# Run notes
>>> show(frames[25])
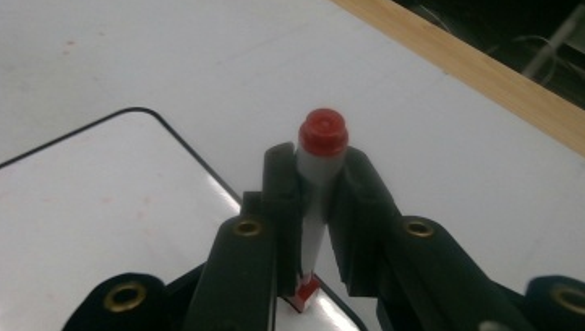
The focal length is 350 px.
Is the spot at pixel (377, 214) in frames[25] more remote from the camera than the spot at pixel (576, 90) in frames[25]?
no
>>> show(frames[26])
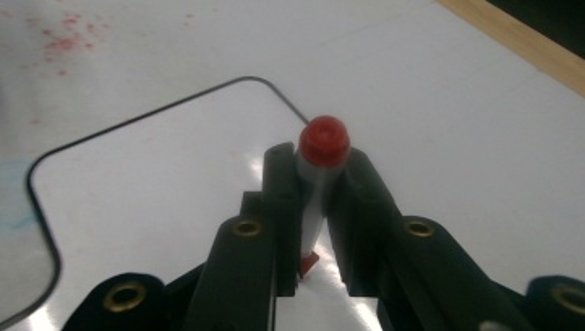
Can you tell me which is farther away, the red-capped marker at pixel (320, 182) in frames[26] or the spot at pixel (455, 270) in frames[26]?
Between the red-capped marker at pixel (320, 182) in frames[26] and the spot at pixel (455, 270) in frames[26], the one lying at greater depth is the red-capped marker at pixel (320, 182) in frames[26].
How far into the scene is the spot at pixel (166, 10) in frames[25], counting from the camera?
From where the picture was taken, the spot at pixel (166, 10) in frames[25] is about 30.6 cm away.
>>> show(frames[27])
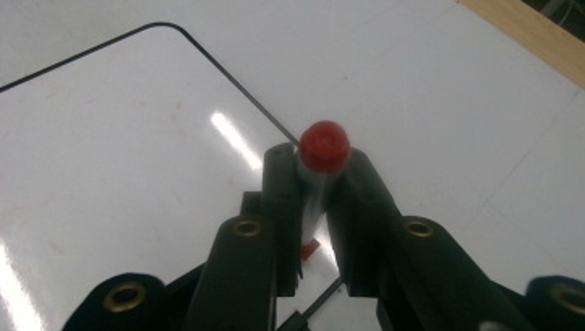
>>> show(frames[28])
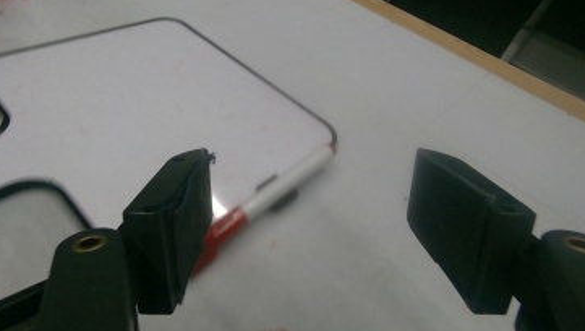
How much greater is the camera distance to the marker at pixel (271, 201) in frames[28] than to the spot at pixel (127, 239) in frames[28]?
The depth offset of the marker at pixel (271, 201) in frames[28] relative to the spot at pixel (127, 239) in frames[28] is 12.7 cm.
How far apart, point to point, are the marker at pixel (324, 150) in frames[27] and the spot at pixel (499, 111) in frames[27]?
The estimated distance from the spot at pixel (499, 111) in frames[27] to the marker at pixel (324, 150) in frames[27] is 22.9 cm.
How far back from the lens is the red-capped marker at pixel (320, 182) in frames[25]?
The red-capped marker at pixel (320, 182) in frames[25] sits 9.0 cm from the camera.
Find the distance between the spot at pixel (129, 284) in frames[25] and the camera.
As far as I can tell, the spot at pixel (129, 284) in frames[25] is 6.0 cm from the camera.
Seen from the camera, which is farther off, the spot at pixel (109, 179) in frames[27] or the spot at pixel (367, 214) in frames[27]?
As for the spot at pixel (109, 179) in frames[27] and the spot at pixel (367, 214) in frames[27], the farther away is the spot at pixel (109, 179) in frames[27].
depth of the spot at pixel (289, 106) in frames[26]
From the lens, the spot at pixel (289, 106) in frames[26] is about 24.2 cm away.
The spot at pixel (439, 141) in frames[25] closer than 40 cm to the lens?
yes
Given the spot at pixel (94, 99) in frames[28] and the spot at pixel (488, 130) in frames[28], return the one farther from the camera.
Of the two, the spot at pixel (94, 99) in frames[28] and the spot at pixel (488, 130) in frames[28], the farther is the spot at pixel (488, 130) in frames[28].
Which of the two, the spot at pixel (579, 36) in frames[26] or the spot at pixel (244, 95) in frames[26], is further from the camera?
As for the spot at pixel (579, 36) in frames[26] and the spot at pixel (244, 95) in frames[26], the farther away is the spot at pixel (579, 36) in frames[26].
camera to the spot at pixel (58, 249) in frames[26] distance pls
The spot at pixel (58, 249) in frames[26] sits 16.6 cm from the camera.
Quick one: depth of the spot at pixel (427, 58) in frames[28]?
The camera sees the spot at pixel (427, 58) in frames[28] at a depth of 36.3 cm.
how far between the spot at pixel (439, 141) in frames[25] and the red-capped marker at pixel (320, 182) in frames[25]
In the real scene, the spot at pixel (439, 141) in frames[25] and the red-capped marker at pixel (320, 182) in frames[25] are separated by 19.4 cm, point to point.
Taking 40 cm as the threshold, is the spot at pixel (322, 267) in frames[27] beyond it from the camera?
no
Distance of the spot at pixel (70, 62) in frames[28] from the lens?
The depth of the spot at pixel (70, 62) in frames[28] is 24.7 cm.
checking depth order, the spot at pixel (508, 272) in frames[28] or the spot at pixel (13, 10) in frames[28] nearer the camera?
Comparing the spot at pixel (508, 272) in frames[28] and the spot at pixel (13, 10) in frames[28], the smaller distance from the camera belongs to the spot at pixel (508, 272) in frames[28].
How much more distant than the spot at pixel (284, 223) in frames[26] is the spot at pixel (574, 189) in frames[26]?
Depth-wise, the spot at pixel (574, 189) in frames[26] exceeds the spot at pixel (284, 223) in frames[26] by 15.8 cm.
